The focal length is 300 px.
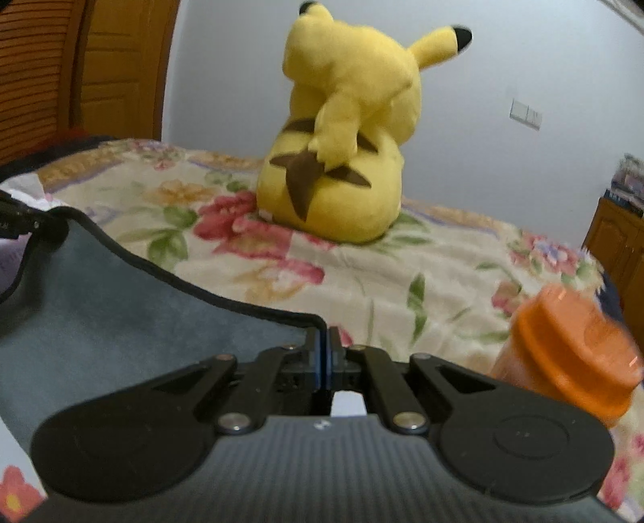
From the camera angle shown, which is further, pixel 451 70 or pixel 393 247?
pixel 451 70

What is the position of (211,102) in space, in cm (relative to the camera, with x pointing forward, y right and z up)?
(138.8, -62.6, 88.9)

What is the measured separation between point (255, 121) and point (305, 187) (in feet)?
4.037

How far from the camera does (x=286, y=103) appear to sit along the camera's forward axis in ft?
4.302

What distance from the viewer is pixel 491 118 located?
1.091m

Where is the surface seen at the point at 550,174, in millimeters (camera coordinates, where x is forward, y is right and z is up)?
(1101, 1102, 435)

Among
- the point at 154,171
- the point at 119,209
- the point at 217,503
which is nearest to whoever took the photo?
the point at 217,503

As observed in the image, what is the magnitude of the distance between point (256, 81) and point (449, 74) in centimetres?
93.7

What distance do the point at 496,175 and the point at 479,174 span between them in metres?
0.092

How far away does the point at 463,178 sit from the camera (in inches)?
49.67

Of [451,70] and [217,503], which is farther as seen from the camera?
[451,70]

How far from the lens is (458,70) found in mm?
1033

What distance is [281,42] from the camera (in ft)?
3.803

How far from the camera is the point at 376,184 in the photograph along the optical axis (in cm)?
42.1

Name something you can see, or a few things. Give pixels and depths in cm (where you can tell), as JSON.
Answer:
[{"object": "towel", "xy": [121, 306]}, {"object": "orange-lidded jar", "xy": [572, 354], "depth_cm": 8.1}]

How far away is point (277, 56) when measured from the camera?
3.934ft

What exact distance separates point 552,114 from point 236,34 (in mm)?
1632

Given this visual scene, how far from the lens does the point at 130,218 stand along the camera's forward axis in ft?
1.315
